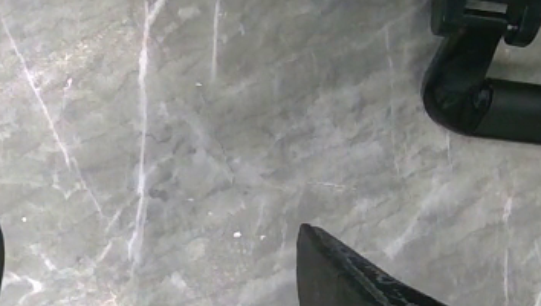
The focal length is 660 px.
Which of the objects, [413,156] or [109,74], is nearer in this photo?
[109,74]

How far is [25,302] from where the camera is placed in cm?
28.9

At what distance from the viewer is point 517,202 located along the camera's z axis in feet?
1.01

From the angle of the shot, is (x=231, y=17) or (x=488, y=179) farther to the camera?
(x=488, y=179)

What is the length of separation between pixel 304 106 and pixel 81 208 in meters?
0.11

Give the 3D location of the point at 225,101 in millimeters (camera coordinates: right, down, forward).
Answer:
(-20, -22, 285)

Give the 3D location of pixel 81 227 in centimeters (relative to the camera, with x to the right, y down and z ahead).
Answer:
(-8.5, 3.3, 28.6)

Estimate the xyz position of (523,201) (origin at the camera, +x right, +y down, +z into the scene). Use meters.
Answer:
(0.109, 0.021, 0.308)

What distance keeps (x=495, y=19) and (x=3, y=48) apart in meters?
0.19

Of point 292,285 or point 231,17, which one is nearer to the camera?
point 231,17

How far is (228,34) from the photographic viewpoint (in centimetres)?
28.1

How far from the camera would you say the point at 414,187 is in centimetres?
30.1

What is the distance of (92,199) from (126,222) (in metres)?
0.02

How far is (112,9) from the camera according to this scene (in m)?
0.27

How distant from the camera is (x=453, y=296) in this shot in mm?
311

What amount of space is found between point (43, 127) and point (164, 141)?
0.174 feet

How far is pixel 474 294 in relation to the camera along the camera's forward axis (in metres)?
0.31

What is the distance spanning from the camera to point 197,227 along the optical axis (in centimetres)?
29.3

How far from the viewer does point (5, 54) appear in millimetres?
271

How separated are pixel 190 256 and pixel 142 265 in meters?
0.02

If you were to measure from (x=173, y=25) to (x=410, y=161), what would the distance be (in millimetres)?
118
